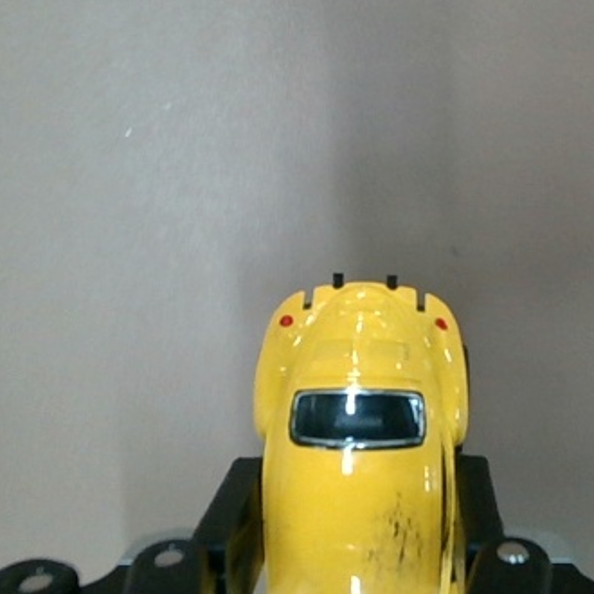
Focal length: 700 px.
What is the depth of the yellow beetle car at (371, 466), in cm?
14.3
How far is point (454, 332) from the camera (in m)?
0.161
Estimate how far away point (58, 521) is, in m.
0.272
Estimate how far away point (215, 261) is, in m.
0.272
